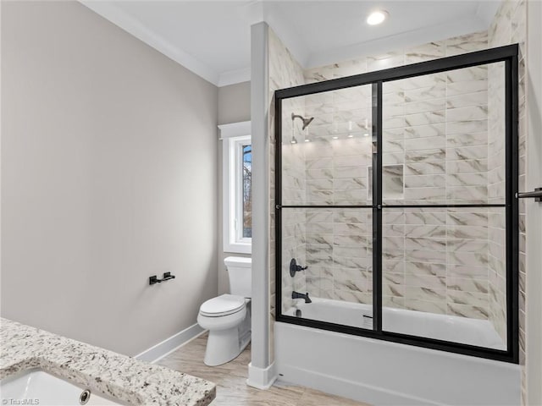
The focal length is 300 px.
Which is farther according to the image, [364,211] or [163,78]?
[163,78]

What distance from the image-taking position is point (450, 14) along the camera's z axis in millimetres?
2193

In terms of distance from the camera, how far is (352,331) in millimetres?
1998

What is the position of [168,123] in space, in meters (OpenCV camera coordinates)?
(-0.89, -0.70, 2.62)

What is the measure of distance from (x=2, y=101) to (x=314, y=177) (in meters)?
1.95

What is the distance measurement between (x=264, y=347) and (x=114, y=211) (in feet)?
4.72

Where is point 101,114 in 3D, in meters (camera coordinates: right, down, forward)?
(-1.16, -0.61, 2.06)

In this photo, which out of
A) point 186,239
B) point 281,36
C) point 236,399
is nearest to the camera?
point 236,399

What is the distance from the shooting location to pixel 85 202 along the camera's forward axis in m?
1.96

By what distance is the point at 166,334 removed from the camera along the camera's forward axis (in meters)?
2.58

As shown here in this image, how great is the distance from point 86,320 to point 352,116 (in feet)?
7.50

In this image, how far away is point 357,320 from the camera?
209cm

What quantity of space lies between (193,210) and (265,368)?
5.01 feet

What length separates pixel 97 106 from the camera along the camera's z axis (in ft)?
6.69

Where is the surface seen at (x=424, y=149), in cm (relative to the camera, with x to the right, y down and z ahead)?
(110, -39, 216)

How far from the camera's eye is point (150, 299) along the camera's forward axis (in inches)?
96.0

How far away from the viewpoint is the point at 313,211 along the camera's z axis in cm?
233

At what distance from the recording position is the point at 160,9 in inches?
84.9

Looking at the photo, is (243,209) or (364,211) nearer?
(364,211)

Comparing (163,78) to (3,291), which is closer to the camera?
(3,291)

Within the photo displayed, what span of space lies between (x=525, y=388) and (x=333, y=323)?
1.03 m

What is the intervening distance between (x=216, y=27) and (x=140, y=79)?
2.39 feet

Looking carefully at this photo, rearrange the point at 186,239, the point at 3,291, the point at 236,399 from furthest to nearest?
the point at 186,239 > the point at 236,399 > the point at 3,291
